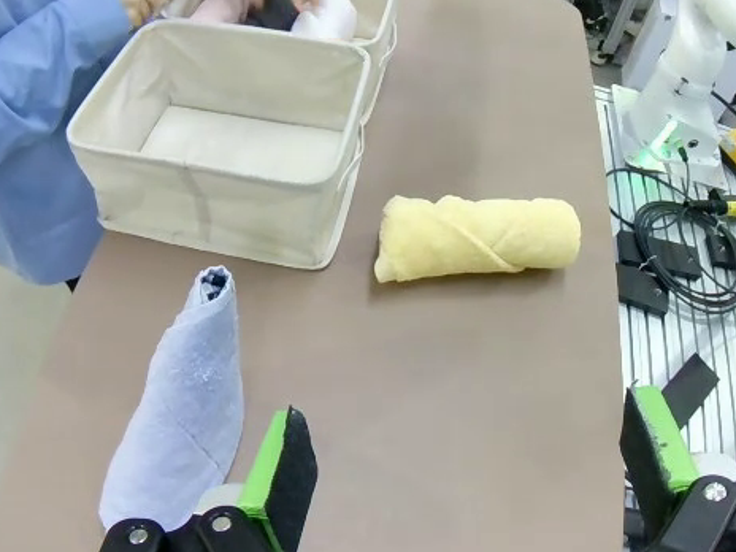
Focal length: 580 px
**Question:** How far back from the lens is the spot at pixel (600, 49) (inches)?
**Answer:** Looks like 94.1 inches.

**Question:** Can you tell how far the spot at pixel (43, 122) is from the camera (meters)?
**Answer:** 0.531 meters, roughly.

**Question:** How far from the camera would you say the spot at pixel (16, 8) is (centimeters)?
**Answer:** Roughly 49.4 centimeters.

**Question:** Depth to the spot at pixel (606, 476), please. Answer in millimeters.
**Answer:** It's 514 millimeters away.

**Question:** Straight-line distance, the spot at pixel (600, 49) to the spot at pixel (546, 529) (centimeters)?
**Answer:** Close to 247.8 centimeters.

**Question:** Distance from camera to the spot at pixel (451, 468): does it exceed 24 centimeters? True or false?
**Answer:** True

